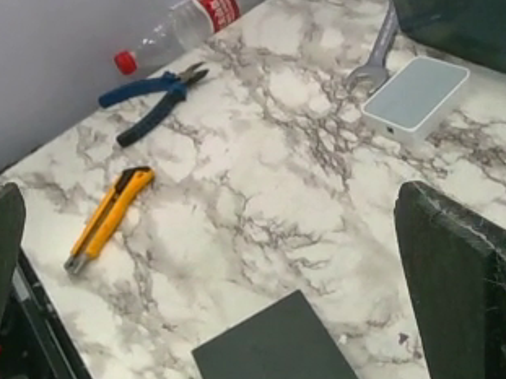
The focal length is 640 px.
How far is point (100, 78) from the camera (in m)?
0.890
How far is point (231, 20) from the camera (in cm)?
91.3
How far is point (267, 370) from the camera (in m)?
0.467
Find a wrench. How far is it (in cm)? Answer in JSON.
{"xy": [373, 70], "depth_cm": 72.5}
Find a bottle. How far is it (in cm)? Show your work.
Position in the image: (217, 5)
Edges: (173, 8), (198, 44)
Size in pixels = sqrt((198 - 173)**2 + (44 - 8)**2) = 44 px
Real size ~ 6.1 cm
Depth = focal length * real size / size in pixels = 640 * 6.1 / 44 = 88.7 cm
